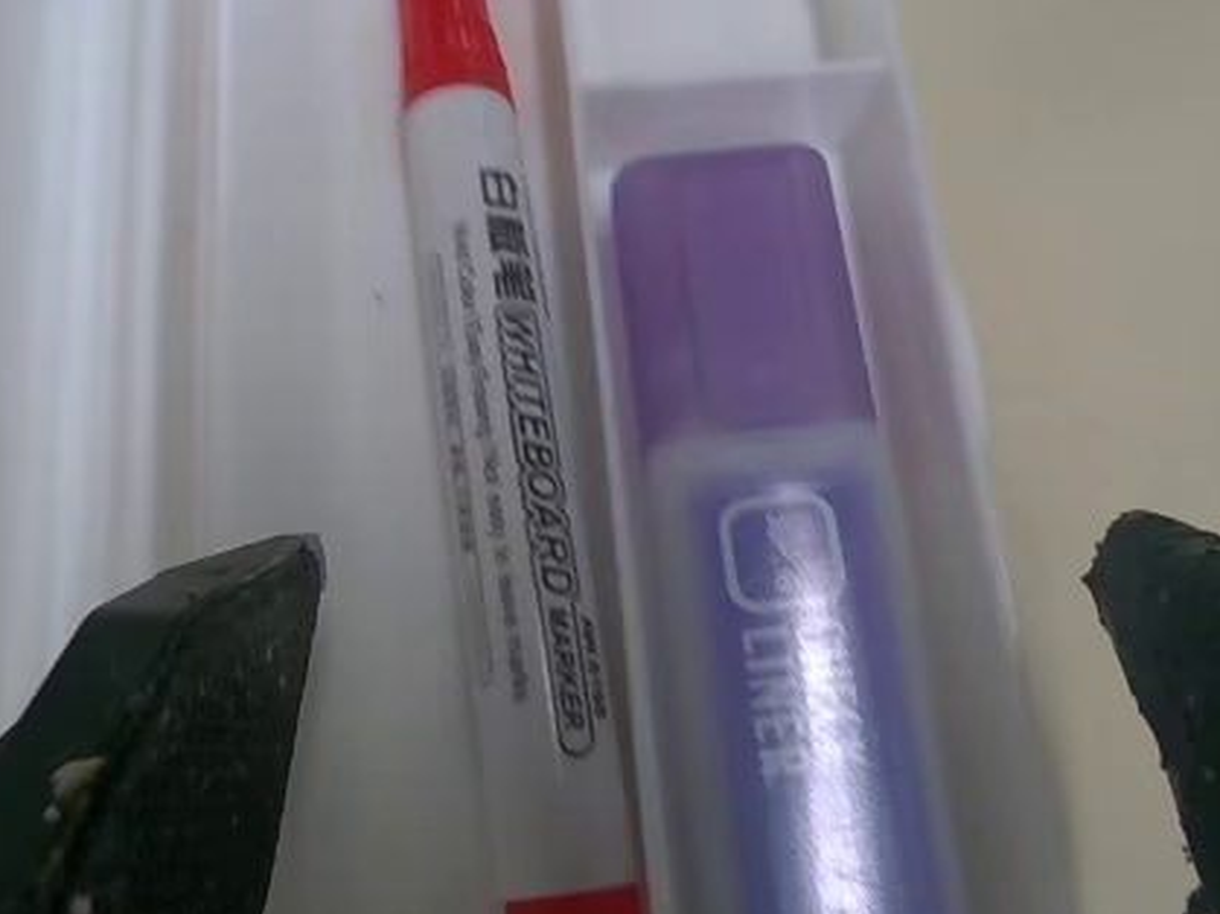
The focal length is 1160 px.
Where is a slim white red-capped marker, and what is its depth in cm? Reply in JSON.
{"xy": [499, 554], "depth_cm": 13.2}
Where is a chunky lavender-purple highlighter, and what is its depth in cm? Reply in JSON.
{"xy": [796, 638], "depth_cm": 11.8}
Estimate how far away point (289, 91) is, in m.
0.159
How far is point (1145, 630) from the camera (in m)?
0.095
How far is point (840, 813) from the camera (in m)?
0.111
